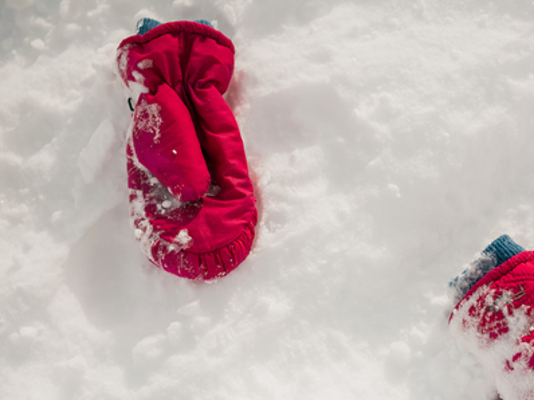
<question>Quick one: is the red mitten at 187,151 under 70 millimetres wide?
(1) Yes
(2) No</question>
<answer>2</answer>
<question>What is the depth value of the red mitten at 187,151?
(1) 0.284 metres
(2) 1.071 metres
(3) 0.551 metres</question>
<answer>3</answer>
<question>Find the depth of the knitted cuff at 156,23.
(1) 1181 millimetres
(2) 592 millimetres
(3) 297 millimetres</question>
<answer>2</answer>
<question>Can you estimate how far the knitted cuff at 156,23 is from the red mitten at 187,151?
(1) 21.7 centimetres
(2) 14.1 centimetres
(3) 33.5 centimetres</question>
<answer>2</answer>
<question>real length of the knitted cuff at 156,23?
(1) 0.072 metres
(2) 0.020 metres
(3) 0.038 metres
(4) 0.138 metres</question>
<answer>1</answer>
